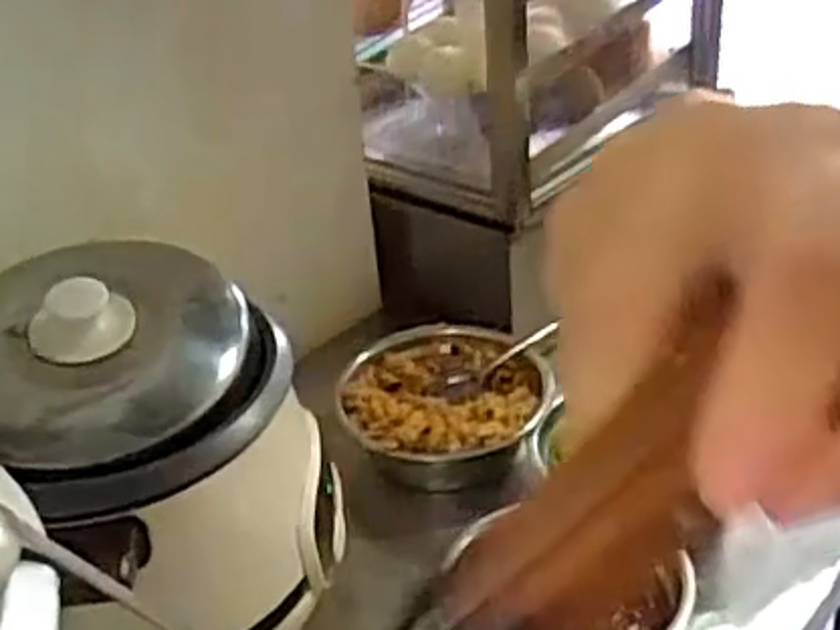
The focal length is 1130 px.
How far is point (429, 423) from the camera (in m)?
0.905
